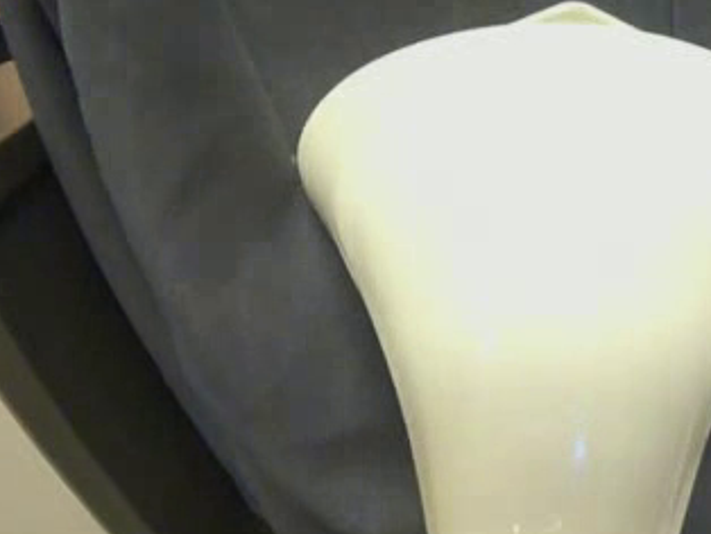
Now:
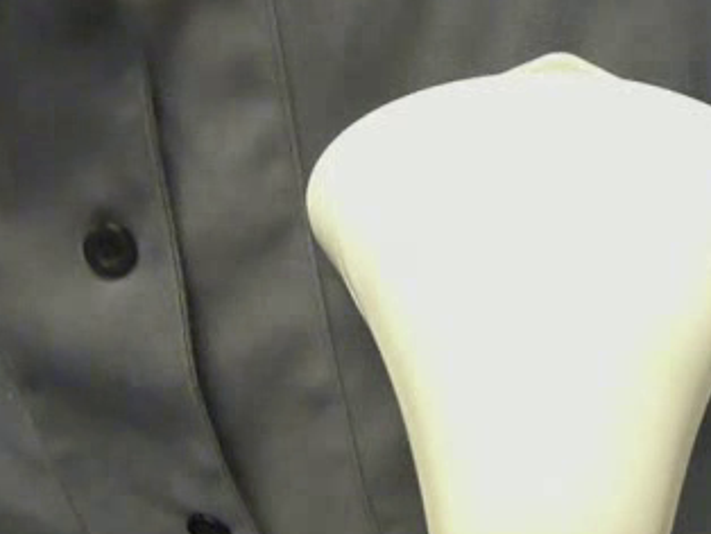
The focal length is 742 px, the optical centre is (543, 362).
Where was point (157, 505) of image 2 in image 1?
out of view
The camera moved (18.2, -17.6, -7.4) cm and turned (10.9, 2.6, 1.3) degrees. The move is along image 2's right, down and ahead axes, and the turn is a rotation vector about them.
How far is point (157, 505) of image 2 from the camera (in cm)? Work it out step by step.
In image 1: out of view, so can't triangulate
Depth by eye ≈ 21.4 cm
